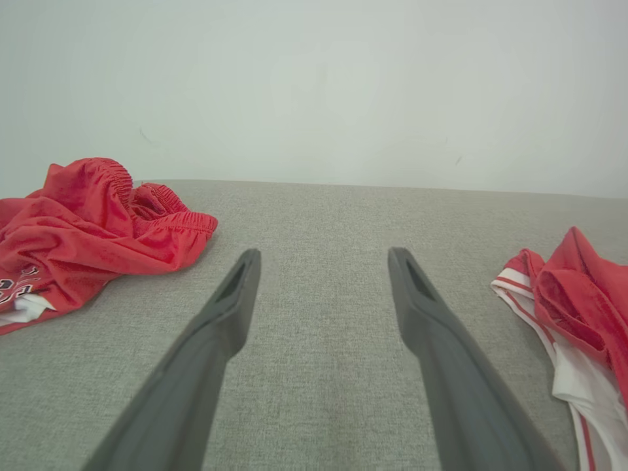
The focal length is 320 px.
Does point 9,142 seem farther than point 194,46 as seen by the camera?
Yes

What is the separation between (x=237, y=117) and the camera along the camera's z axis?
0.58m

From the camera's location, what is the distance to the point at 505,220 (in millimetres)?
362

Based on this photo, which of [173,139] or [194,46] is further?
[173,139]

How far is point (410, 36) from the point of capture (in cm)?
51.4

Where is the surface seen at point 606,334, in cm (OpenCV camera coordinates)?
(18.0, 6.1, 18.1)

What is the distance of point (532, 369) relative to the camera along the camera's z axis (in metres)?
0.20

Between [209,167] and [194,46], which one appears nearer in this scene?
[194,46]

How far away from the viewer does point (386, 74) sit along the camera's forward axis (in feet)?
1.77

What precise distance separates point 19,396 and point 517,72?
29.02 inches

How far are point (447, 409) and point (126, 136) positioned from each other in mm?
684

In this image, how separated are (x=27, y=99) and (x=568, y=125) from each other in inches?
38.86

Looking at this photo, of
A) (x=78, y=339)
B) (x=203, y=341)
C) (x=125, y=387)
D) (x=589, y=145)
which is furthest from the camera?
(x=589, y=145)

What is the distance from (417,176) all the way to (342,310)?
46.0cm

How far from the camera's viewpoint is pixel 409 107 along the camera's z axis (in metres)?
0.56

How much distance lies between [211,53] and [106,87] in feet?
0.65

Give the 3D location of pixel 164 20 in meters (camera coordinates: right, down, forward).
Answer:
(-0.237, -0.342, 0.509)

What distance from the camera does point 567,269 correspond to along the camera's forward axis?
23.1 centimetres

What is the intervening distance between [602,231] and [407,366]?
32.4 centimetres

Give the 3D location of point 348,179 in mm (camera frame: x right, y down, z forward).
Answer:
(69, -109, 625)

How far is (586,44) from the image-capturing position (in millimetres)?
510

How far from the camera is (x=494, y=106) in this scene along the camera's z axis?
0.56m

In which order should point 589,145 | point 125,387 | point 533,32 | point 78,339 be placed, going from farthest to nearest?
point 589,145, point 533,32, point 78,339, point 125,387
